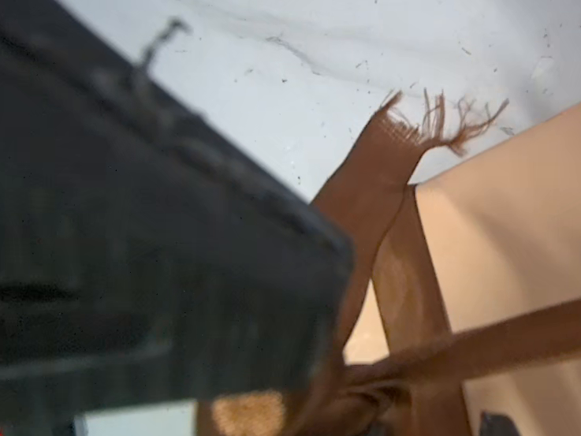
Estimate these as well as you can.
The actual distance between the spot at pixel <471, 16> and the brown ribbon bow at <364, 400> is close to 0.180 m.
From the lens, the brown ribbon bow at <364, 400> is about 0.099 m away.
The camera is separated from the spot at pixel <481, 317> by 0.129 m.
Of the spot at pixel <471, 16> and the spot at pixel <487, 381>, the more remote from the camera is the spot at pixel <471, 16>.
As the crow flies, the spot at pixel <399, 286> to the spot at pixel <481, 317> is 0.024 m.
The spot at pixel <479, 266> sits 0.133 m from the camera.
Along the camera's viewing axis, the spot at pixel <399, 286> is 0.144 m out.
